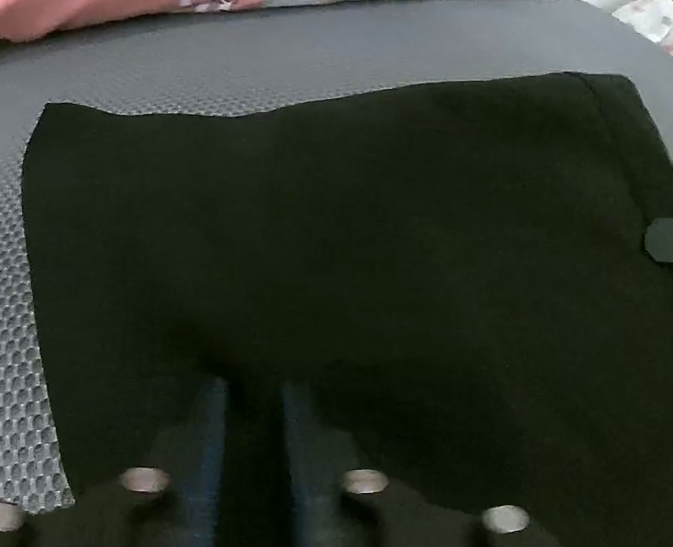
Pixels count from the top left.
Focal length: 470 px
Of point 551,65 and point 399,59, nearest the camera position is point 399,59.
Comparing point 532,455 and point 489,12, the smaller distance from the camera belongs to point 532,455.
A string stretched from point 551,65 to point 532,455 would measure 36.3 cm.
